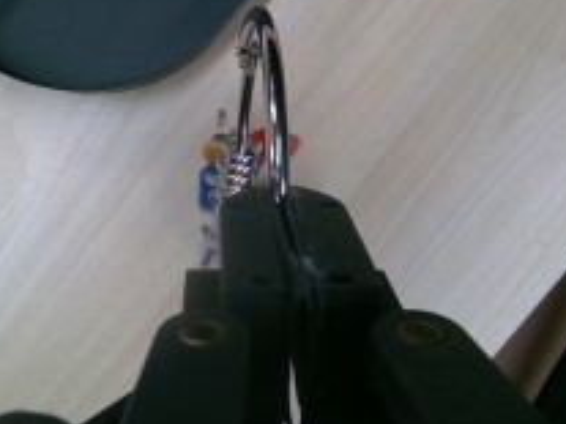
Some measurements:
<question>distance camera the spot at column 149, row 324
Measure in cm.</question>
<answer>I'd estimate 27.9 cm.</answer>
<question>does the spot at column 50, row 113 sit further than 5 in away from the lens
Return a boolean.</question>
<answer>True</answer>
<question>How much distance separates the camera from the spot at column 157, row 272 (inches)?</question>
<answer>Roughly 10.9 in.</answer>
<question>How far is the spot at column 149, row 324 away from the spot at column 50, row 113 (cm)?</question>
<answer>Around 10.9 cm.</answer>
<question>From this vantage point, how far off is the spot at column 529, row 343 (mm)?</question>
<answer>Roughly 369 mm.</answer>
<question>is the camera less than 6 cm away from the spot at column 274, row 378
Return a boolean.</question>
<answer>False</answer>
